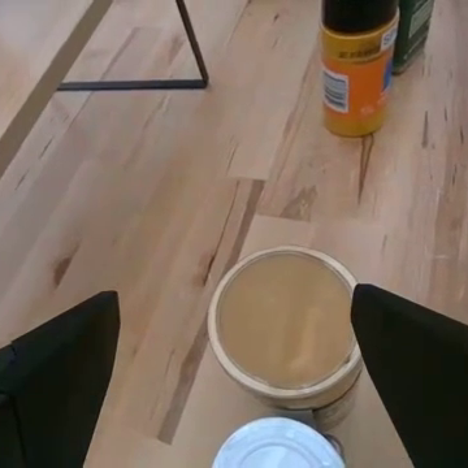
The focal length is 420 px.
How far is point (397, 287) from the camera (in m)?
0.26
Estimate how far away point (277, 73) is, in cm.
38.7
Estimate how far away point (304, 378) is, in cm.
14.0
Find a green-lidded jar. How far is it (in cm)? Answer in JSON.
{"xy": [420, 21], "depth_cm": 31.6}
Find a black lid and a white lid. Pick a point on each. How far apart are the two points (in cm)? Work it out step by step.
Black lid: at (356, 20), depth ≈ 24.9 cm
White lid: at (276, 442), depth ≈ 13.5 cm
Offset across the image ≈ 20.8 cm
Depth offset = 24.9 − 13.5 = 11.4 cm
Straight-line distance = √(offset across the image² + depth offset²) = √(20.8² + 11.4²) = 23.7 cm
